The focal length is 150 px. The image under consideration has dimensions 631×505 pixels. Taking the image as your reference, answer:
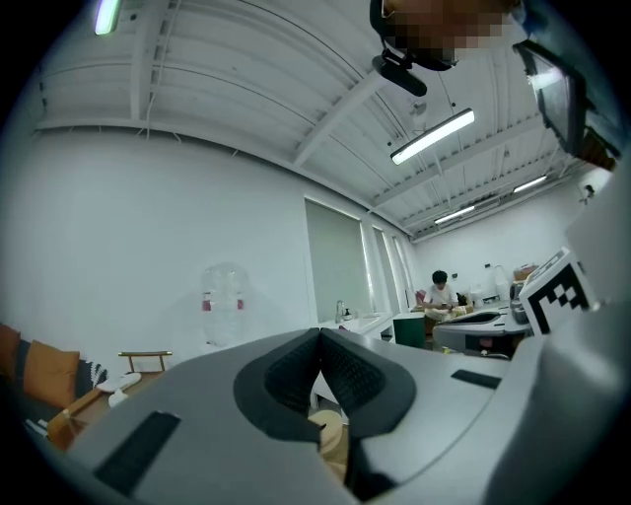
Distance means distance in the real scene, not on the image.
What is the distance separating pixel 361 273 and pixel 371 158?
173.9 cm

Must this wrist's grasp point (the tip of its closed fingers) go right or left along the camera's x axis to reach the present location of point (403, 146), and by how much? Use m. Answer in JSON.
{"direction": "right", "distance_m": 0.996}

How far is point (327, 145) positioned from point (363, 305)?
7.354 ft

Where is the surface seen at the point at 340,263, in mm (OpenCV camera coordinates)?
(320, 151, 2020)

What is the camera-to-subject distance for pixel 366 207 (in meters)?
2.738

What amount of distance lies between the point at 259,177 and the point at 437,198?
3648 mm

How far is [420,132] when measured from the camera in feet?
4.179

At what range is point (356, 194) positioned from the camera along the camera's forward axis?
246.2 centimetres

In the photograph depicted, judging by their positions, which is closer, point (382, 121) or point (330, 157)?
point (382, 121)

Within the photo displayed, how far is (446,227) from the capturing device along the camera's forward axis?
3.522m

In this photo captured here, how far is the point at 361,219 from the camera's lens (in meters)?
2.714

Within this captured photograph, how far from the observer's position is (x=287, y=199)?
1706 mm

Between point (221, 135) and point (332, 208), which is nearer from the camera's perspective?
point (221, 135)

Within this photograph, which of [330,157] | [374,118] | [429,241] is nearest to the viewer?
[374,118]

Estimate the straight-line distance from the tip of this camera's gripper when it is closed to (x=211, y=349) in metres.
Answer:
0.890

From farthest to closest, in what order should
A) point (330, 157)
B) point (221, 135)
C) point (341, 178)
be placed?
point (341, 178)
point (330, 157)
point (221, 135)

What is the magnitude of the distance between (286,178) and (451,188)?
3307mm

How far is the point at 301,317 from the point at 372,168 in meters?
2.271

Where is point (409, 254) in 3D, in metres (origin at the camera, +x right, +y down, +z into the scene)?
(2.652, 0.061, 3.884)

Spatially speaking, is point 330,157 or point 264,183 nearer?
point 264,183

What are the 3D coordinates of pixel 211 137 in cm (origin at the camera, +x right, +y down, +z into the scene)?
(-109.2, -119.3, 111.1)

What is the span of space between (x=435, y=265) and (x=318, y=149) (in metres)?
4.445

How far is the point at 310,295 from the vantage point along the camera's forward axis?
149.8cm

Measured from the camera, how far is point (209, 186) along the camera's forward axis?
1.151 meters

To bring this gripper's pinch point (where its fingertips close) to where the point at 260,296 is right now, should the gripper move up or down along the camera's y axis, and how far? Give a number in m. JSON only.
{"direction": "down", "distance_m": 0.316}

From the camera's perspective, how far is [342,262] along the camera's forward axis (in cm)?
205.1

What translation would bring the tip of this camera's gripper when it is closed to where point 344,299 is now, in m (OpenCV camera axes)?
(0.342, 0.546, 1.741)
